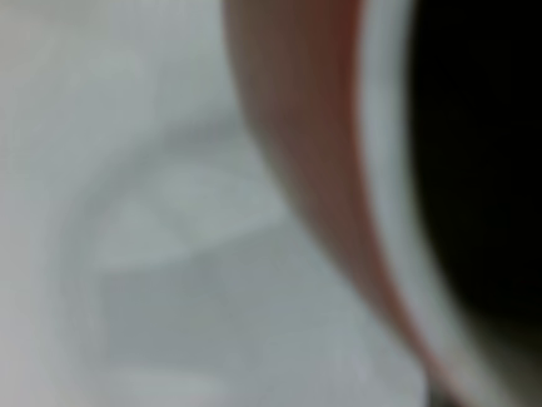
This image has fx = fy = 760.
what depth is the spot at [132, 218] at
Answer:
16.5 cm
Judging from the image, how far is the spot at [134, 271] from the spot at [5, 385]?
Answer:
4.0 cm
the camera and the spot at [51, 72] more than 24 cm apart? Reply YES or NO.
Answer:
NO
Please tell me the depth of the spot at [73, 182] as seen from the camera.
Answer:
16.1 cm
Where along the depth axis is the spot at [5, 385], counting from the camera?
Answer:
17.5 cm
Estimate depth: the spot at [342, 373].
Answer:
18.2 cm
